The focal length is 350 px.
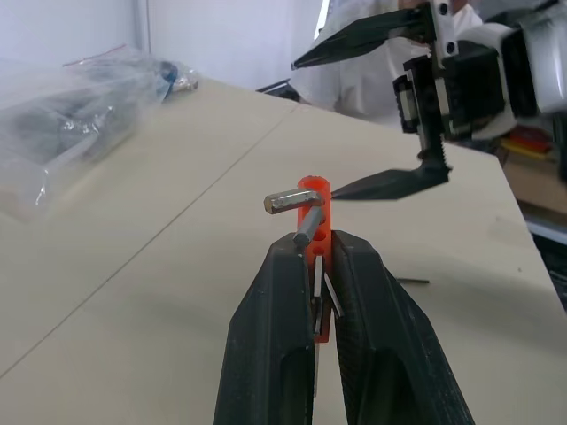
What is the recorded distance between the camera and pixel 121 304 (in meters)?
0.260

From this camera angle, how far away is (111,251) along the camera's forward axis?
30.1cm

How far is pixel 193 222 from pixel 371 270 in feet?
0.975

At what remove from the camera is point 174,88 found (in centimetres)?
60.8

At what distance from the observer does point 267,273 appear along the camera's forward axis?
0.072 metres

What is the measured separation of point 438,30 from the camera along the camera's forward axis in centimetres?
17.4

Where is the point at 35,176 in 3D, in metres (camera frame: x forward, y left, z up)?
(0.335, 0.238, 0.037)

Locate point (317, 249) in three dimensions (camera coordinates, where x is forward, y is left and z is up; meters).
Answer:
(0.091, -0.009, -0.009)

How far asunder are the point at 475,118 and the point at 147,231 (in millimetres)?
279

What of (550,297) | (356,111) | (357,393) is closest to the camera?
(357,393)

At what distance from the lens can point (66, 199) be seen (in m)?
0.348

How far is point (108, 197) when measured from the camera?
14.24 inches

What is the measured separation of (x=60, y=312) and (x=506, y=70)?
1.033 feet

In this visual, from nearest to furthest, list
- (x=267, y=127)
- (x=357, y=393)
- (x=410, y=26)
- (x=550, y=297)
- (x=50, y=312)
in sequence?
(x=357, y=393) < (x=410, y=26) < (x=50, y=312) < (x=550, y=297) < (x=267, y=127)

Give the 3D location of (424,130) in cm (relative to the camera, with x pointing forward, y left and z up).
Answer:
(19.9, -8.1, 4.8)

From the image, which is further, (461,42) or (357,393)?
(461,42)

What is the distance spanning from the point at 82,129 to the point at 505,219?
540 millimetres

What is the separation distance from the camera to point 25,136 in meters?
0.355

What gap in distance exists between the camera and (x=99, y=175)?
0.391 m

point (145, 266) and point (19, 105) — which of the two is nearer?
point (145, 266)

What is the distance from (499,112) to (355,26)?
0.088 meters

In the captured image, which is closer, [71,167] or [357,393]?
[357,393]

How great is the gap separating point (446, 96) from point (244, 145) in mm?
356
